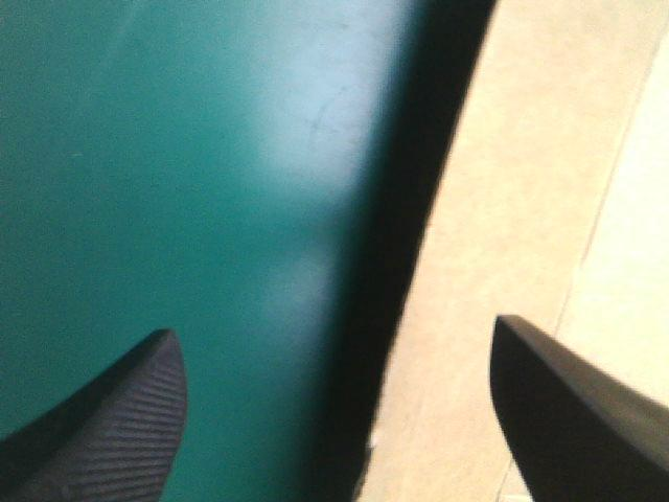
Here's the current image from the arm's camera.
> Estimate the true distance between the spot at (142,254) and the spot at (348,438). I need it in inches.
4.3in
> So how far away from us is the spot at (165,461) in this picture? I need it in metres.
0.106m
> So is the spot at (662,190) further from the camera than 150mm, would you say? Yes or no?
Yes
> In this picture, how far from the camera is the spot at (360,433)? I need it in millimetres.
212mm
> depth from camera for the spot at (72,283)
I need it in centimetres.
17.9cm
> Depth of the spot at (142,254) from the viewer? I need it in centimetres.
18.1cm
